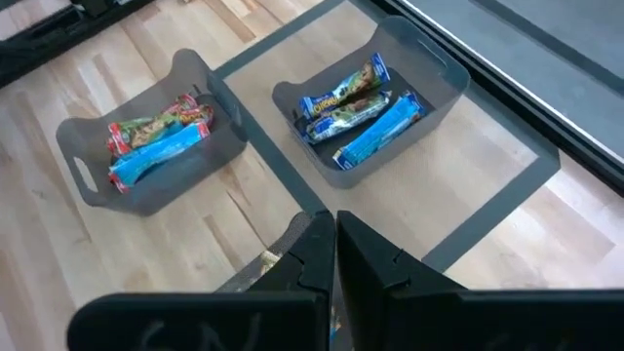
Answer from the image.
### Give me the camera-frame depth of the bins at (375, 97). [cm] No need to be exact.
42

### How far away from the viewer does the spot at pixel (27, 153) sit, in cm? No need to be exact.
47

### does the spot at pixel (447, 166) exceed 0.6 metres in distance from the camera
no

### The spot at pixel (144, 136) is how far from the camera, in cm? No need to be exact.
41

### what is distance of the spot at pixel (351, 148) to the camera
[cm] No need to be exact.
39

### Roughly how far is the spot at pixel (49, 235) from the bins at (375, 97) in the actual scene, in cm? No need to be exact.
46

